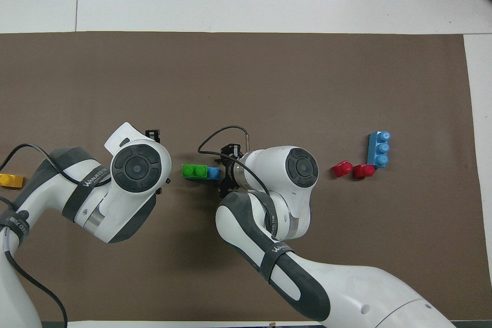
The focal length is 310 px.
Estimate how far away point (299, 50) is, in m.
0.90
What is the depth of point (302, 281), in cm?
41.5
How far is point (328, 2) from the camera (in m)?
0.92
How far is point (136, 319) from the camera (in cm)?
81.3
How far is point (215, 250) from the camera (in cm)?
83.4
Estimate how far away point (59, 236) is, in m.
0.83
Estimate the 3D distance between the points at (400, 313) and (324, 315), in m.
0.09
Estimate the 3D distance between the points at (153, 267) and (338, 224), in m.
0.51
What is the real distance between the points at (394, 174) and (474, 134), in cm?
25.5
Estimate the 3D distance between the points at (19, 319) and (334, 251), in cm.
74.1
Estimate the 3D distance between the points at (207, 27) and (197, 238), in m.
0.60
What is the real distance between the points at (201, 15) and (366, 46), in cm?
48.3
